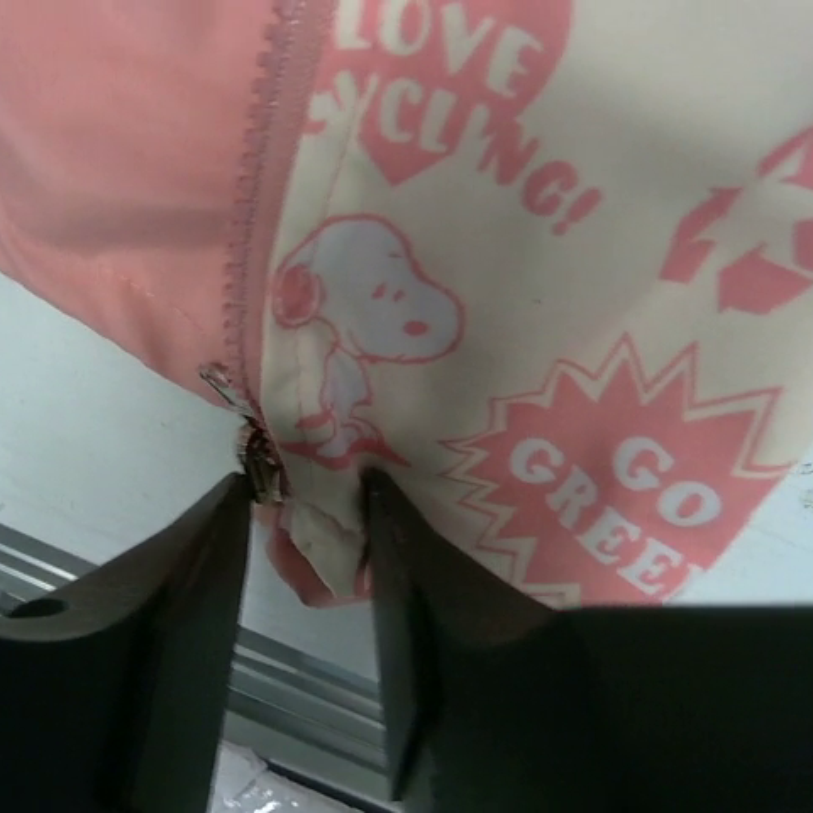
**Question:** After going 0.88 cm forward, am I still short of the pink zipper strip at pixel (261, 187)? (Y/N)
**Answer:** Y

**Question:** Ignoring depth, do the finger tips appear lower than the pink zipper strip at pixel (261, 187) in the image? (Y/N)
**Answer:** Y

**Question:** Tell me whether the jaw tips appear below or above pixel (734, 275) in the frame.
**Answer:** below

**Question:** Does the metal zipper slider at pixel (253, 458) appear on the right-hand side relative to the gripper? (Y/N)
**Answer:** N

